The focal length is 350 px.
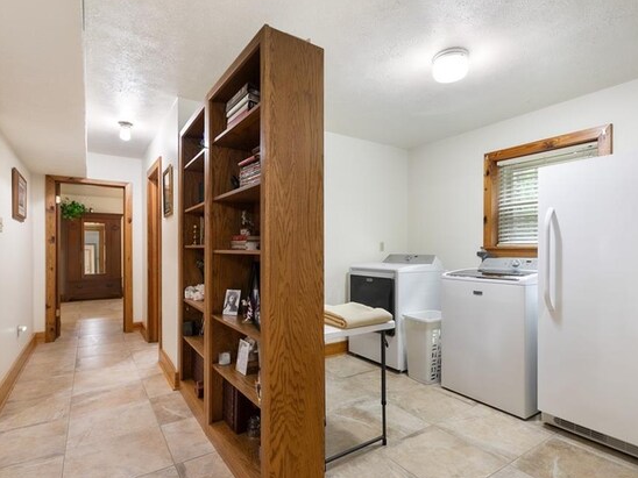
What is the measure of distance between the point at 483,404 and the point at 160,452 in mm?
2206

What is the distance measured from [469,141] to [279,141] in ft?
9.46

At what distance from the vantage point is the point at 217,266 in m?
2.09

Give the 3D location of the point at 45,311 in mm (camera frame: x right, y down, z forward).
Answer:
(-3255, 860, 4148)

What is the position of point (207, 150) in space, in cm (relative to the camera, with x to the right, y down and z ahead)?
(-66, -53, 208)

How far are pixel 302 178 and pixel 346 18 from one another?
3.36ft

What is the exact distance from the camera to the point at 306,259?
1474 mm

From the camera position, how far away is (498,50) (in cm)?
218

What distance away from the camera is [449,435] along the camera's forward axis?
2.18 m

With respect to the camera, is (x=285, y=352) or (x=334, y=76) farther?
(x=334, y=76)

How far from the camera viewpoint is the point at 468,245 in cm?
362

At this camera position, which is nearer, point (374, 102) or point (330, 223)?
point (374, 102)

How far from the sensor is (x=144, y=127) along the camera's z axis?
3445 millimetres

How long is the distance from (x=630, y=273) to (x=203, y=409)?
262cm

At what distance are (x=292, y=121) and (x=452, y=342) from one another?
223cm

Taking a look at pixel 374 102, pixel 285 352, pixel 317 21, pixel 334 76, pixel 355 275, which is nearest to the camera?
pixel 285 352

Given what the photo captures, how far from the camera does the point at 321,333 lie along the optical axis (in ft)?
4.98

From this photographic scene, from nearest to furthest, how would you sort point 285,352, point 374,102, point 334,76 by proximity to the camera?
point 285,352
point 334,76
point 374,102

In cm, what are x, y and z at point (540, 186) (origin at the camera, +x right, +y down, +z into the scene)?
(144, -34, 229)

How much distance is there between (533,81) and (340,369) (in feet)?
9.38

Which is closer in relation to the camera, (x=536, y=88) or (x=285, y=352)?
(x=285, y=352)

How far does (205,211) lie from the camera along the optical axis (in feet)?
6.99

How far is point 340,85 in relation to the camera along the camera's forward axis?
2.66 m
